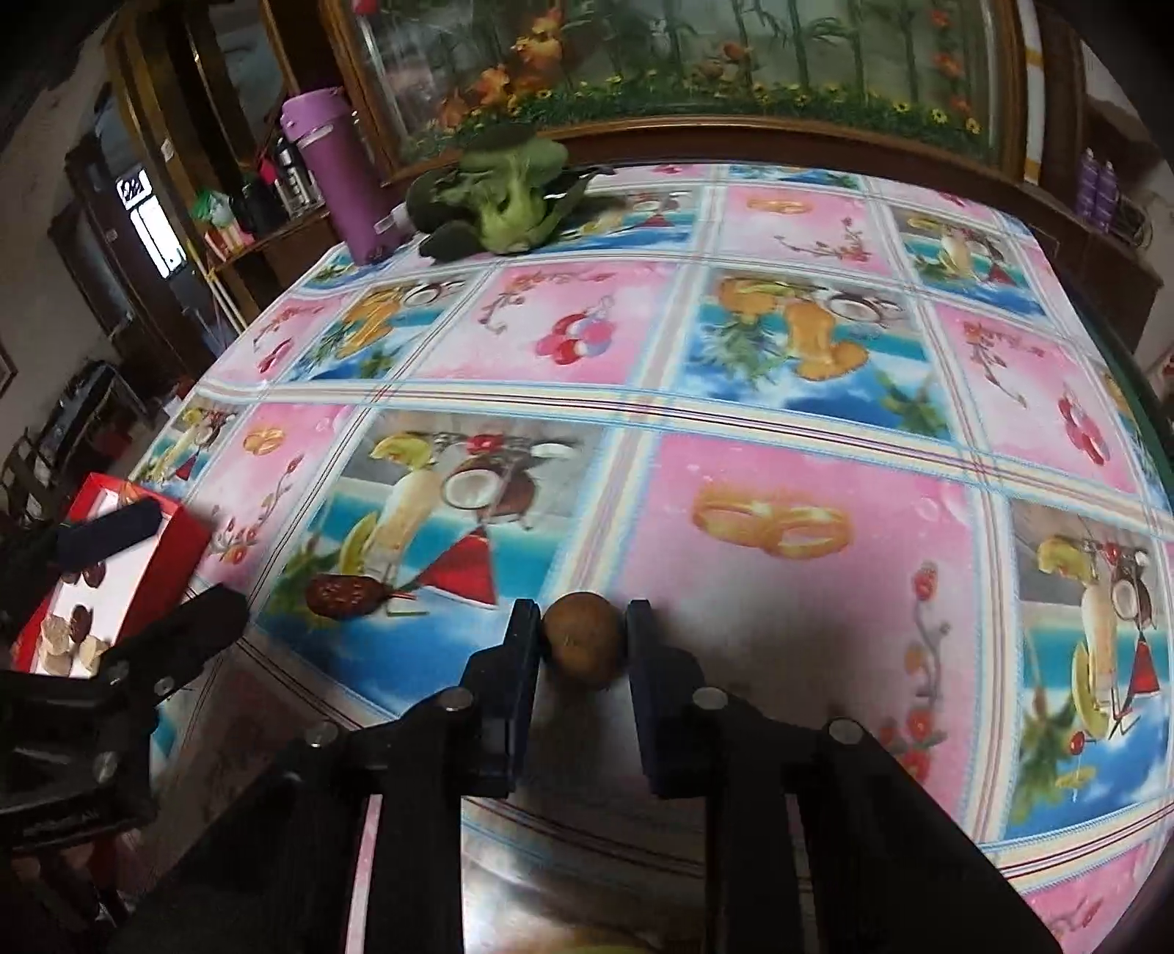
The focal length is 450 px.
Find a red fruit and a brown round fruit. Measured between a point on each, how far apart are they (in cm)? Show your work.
Red fruit: pixel (564, 356), depth ≈ 20.5 cm
Brown round fruit: pixel (585, 634), depth ≈ 10.6 cm
Gap across the image ≈ 9.9 cm
Depth gap = 20.5 - 10.6 = 9.9 cm
Distance = sqrt(gap across the image^2 + depth gap^2) = sqrt(9.9^2 + 9.9^2) = 14.0 cm
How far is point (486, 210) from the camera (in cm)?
26.3
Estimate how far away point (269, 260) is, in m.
1.180
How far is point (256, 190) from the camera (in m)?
0.977
